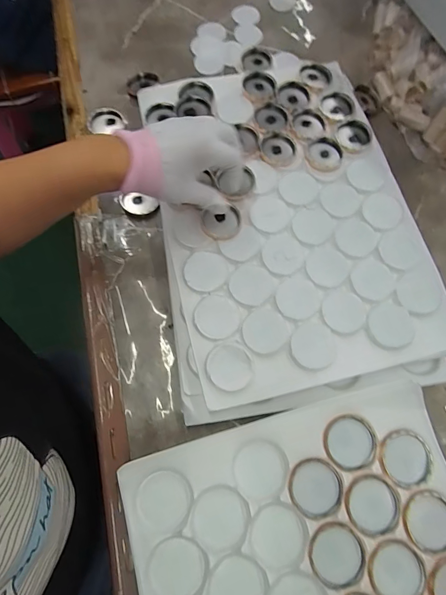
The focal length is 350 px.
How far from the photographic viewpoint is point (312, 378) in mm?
380

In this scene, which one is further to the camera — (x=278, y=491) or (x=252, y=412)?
(x=252, y=412)

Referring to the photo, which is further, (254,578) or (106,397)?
(106,397)

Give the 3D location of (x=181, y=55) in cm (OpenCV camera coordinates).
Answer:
(-6.5, -37.9, 55.4)

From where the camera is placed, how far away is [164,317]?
1.371 feet

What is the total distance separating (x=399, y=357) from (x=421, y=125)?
34.5 cm

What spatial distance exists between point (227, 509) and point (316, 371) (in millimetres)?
161

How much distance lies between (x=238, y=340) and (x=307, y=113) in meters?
0.33

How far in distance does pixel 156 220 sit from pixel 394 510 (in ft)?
1.35

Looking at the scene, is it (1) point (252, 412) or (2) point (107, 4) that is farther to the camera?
(2) point (107, 4)

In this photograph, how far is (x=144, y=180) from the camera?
0.33m

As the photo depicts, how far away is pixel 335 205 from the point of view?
0.45m

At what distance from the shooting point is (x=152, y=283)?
0.43 meters

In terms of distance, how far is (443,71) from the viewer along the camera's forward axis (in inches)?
18.57

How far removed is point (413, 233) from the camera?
437 mm

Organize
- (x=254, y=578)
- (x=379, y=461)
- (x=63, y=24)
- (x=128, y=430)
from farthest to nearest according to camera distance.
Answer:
(x=63, y=24)
(x=128, y=430)
(x=379, y=461)
(x=254, y=578)

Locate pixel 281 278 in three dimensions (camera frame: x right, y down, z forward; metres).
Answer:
(0.068, -0.022, 0.415)

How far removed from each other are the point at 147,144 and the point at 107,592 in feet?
1.55

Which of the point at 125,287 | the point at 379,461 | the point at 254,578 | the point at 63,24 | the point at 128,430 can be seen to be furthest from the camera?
the point at 63,24

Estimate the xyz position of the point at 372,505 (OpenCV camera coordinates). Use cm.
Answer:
(14.1, 19.6, 33.3)

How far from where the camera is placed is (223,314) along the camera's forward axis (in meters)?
0.40

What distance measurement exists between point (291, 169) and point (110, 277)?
0.27m

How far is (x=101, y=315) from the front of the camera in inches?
16.23
